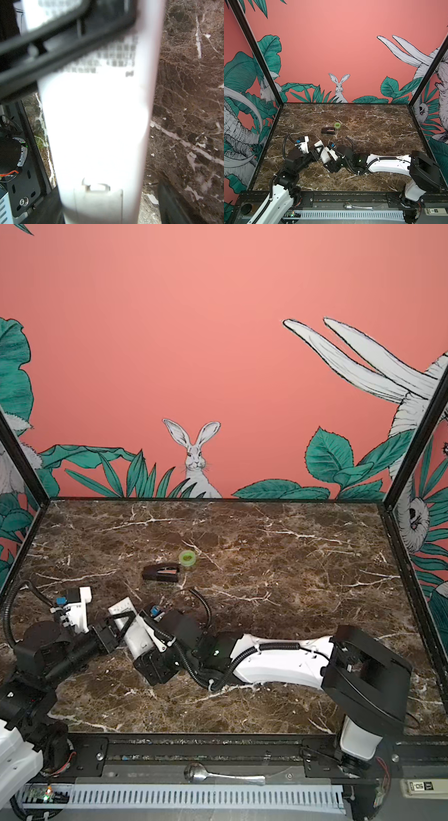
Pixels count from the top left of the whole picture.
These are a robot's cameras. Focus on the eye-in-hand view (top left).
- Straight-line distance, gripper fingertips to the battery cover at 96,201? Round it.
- ~0.03 metres
